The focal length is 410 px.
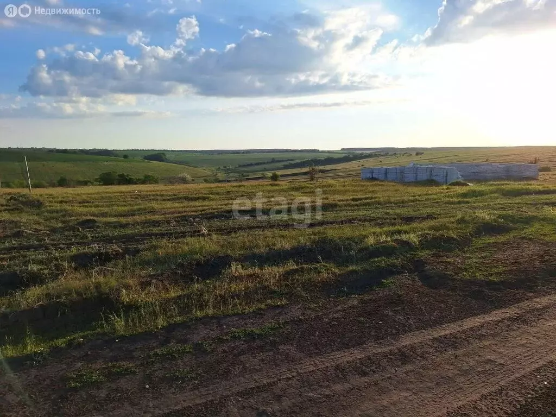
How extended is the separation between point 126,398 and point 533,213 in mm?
14198

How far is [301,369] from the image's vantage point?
14.1 feet

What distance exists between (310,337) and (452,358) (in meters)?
1.61

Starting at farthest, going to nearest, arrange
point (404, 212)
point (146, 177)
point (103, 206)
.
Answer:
point (146, 177)
point (103, 206)
point (404, 212)

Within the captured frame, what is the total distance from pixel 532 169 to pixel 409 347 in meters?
43.7

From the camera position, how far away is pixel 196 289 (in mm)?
6789

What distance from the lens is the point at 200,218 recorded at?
54.5 ft

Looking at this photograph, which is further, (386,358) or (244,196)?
(244,196)

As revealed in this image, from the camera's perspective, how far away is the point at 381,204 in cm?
1984

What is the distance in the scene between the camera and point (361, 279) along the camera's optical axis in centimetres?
727

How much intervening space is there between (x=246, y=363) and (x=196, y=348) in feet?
2.38

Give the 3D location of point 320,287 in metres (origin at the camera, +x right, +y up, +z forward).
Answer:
(0.72, -1.34, 6.89)

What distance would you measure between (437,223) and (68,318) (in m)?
10.1

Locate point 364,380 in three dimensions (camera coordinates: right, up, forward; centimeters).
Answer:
(87, -173, 408)

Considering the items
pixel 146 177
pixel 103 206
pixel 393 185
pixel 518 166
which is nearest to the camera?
pixel 103 206

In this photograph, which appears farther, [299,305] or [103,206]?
[103,206]

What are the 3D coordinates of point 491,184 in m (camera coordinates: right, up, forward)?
(16.13, 1.82, 30.59)

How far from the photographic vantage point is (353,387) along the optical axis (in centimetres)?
396

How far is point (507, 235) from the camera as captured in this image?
10.5 metres

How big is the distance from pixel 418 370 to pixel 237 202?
17293mm

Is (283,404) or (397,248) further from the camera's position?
(397,248)

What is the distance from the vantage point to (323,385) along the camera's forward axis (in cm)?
400

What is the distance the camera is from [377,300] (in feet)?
20.4
